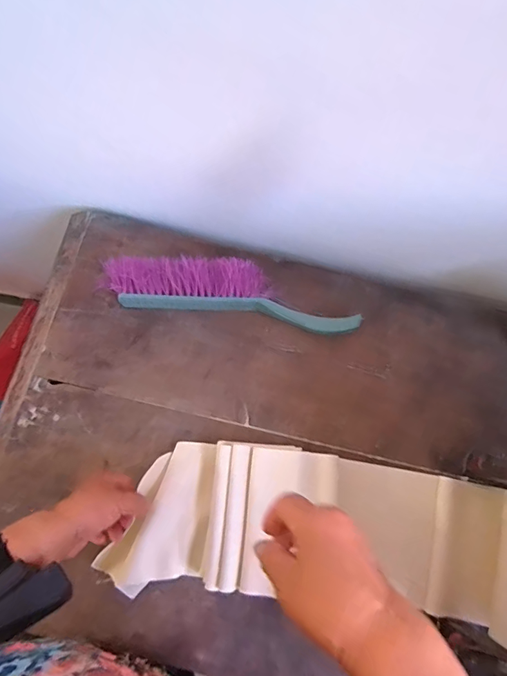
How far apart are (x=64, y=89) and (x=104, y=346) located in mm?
1111

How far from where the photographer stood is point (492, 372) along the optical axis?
599mm

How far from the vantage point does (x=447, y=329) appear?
617 millimetres

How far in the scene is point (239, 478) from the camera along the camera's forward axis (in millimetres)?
508

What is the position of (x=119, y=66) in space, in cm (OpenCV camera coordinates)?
(-41.5, -84.2, 134.1)

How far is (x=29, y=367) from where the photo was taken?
0.58m

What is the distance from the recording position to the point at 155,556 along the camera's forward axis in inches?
19.95

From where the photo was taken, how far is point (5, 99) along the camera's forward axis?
3.904ft

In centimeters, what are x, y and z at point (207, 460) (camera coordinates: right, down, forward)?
(-5.8, 15.5, 53.0)

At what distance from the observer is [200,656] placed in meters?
0.50

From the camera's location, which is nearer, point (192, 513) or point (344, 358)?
point (192, 513)

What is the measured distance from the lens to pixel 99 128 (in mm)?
1470

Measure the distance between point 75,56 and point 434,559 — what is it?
1510 mm

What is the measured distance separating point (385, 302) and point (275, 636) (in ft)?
1.52

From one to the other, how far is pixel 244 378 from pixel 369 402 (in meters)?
0.17

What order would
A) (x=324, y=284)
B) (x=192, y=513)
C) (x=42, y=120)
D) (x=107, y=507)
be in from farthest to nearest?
1. (x=42, y=120)
2. (x=324, y=284)
3. (x=192, y=513)
4. (x=107, y=507)

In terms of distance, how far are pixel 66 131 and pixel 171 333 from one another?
3.739ft

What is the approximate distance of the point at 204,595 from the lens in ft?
1.67

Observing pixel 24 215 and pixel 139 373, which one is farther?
pixel 24 215

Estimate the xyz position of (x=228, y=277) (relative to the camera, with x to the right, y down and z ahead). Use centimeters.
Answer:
(-3.4, -8.2, 58.5)

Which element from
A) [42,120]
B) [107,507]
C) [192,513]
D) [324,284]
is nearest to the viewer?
[107,507]

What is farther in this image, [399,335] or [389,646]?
[399,335]

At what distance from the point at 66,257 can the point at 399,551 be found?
60.6 centimetres
